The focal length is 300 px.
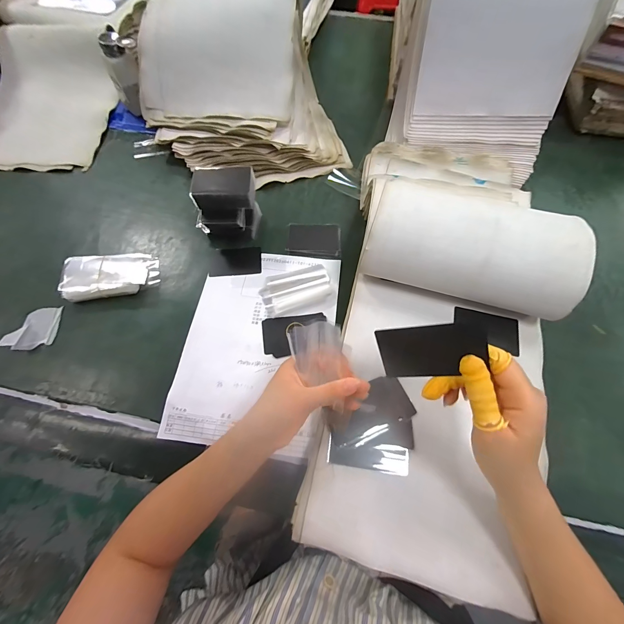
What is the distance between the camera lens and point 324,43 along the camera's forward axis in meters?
0.792

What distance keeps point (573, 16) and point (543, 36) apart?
40mm

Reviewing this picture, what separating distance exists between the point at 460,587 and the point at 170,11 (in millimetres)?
931

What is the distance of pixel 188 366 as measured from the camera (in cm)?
41.4

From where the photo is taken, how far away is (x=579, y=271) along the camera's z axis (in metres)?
0.339

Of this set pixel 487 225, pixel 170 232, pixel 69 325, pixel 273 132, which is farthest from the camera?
pixel 273 132

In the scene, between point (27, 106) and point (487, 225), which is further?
point (27, 106)

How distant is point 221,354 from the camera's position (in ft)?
1.387

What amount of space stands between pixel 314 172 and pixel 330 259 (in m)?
0.202

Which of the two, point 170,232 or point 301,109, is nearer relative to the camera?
point 170,232

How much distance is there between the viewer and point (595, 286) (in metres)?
0.462

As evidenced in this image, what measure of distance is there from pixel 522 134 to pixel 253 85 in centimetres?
51.4

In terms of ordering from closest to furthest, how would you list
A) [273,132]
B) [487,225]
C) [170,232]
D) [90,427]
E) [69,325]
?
[487,225] → [90,427] → [69,325] → [170,232] → [273,132]

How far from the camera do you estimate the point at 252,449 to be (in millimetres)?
315

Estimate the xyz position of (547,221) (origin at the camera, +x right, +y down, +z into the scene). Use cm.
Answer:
(29.2, -11.2, 37.0)

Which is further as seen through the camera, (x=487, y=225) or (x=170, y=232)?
(x=170, y=232)

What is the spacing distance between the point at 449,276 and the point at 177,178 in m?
0.530

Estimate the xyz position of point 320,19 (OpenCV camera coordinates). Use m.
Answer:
(0.023, -0.765, 0.781)

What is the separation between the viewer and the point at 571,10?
0.462m

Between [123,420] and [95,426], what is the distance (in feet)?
0.119

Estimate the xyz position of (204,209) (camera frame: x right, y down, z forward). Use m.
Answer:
(-0.164, -0.157, 0.456)

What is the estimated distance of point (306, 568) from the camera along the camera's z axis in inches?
12.72

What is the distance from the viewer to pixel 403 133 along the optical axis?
0.567 meters
